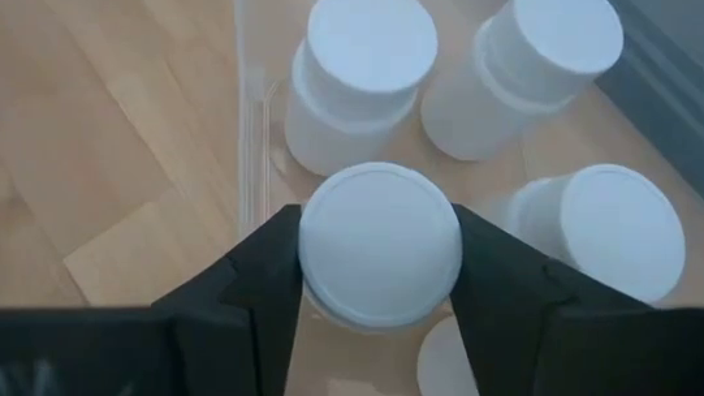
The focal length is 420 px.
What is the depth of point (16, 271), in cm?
14.7
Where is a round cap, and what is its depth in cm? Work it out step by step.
Location: (378, 226)
Endpoints: (380, 163), (380, 328)
Apparent span = 328 − 163 = 165 px
Actual span ≈ 3.5 cm
Distance from the camera = focal length × actual span / apparent span = 420 × 3.5 / 165 = 8.9 cm
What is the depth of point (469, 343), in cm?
8.3
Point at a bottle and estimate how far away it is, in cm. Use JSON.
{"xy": [549, 43], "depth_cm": 11.8}
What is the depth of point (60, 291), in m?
0.148
